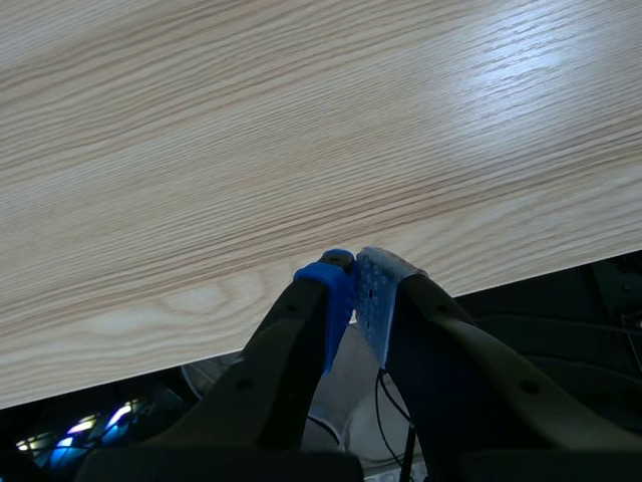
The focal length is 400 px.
Does the spot at (320, 57) fall at a range of less than 8 cm from the camera?

No

Where in the image do you see the table, and how far from the camera (in centimeters)?

(251, 150), 19.6 cm

